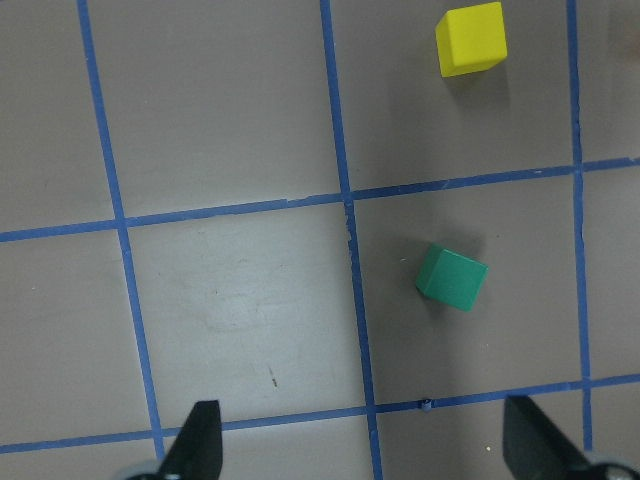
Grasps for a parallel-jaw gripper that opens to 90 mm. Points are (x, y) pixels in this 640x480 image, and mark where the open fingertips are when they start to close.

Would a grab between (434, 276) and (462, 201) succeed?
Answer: No

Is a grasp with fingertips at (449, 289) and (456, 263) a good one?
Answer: No

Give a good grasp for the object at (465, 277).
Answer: [[407, 290], [487, 263]]

